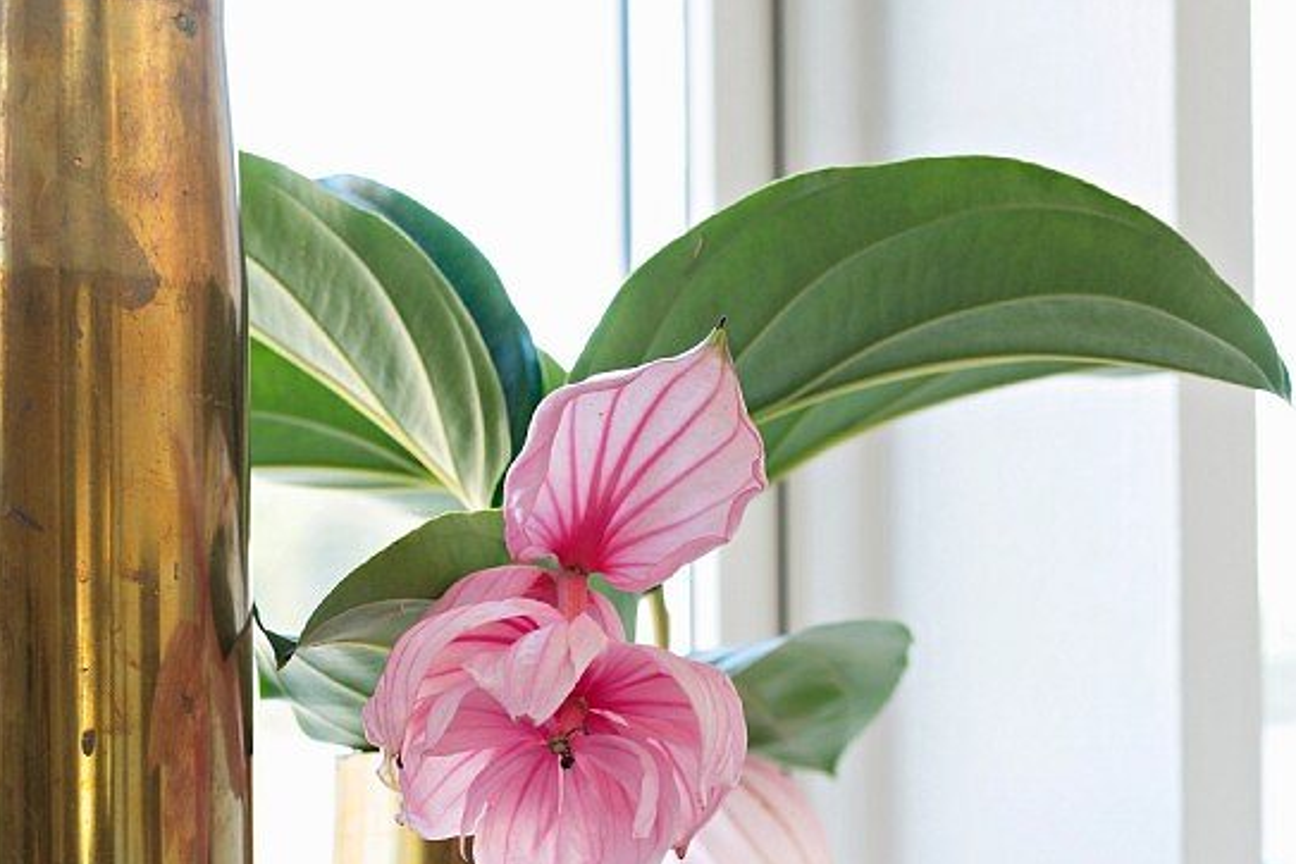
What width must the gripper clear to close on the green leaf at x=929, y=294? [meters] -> 0.08 m.
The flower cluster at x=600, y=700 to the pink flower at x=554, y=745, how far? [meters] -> 0.02 m.
